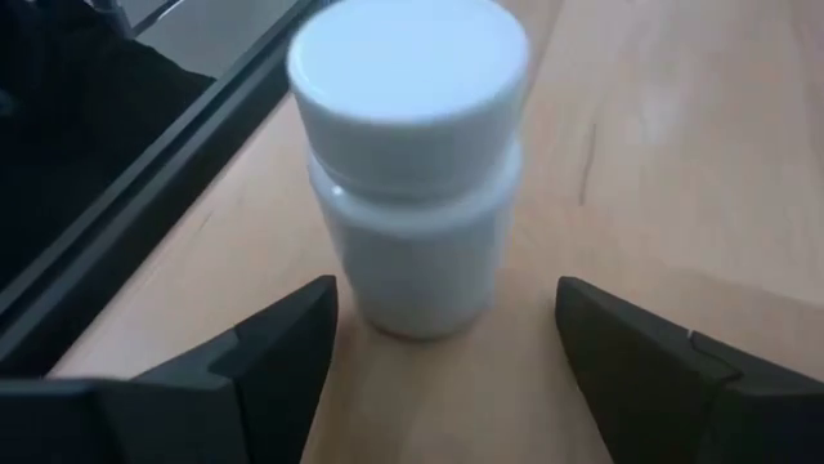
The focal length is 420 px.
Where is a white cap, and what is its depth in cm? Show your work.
Position in the image: (407, 66)
Opposite edges: (298, 98), (522, 98)
Size in the image = 522 - 298 = 224 px
True size ≈ 3.3 cm
Depth = focal length · true size / size in the image = 420 · 3.3 / 224 = 6.2 cm
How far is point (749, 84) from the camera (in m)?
0.159
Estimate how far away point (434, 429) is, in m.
0.098
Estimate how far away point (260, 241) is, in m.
0.133
